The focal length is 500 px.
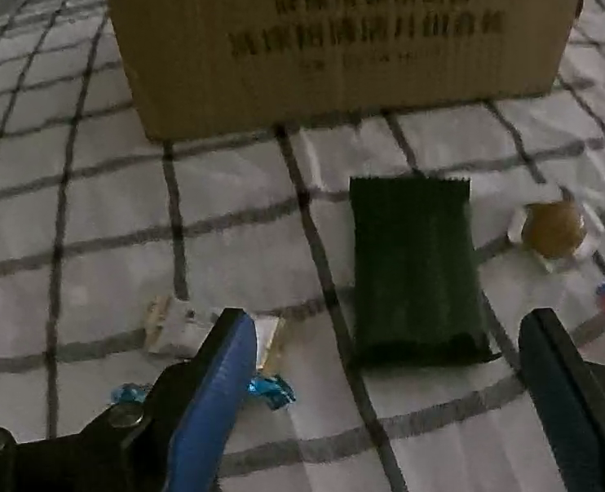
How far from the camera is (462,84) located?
0.240 m

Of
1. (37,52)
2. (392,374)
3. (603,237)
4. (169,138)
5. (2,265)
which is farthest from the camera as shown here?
(37,52)

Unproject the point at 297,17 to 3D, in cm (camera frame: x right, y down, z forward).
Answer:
(-0.5, -9.7, 19.9)

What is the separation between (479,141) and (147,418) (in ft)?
0.681

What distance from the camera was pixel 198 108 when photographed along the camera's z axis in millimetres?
233

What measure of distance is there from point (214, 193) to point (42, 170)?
0.351 ft

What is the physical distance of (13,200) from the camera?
0.237 meters

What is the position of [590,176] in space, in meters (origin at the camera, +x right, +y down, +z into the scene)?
(0.139, -0.032, 0.213)

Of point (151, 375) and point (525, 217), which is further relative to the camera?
point (525, 217)

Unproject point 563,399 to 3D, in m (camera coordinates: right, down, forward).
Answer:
(0.047, 0.030, 0.082)

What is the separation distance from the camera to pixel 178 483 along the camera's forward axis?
0.073 meters

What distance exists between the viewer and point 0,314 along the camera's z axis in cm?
19.5

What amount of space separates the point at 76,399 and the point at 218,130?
144 millimetres

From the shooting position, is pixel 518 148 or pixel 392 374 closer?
pixel 392 374

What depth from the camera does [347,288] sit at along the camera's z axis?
0.622 feet

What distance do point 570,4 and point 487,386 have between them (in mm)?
187

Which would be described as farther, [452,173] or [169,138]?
[169,138]

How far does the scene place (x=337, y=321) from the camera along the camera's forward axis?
7.16 inches

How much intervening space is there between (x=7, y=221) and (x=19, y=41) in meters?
0.222

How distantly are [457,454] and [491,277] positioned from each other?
0.072 metres

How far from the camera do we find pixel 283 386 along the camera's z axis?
0.160m

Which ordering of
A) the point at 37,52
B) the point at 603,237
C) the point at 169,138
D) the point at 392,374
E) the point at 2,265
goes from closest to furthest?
the point at 392,374
the point at 603,237
the point at 2,265
the point at 169,138
the point at 37,52

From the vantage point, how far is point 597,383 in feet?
0.258
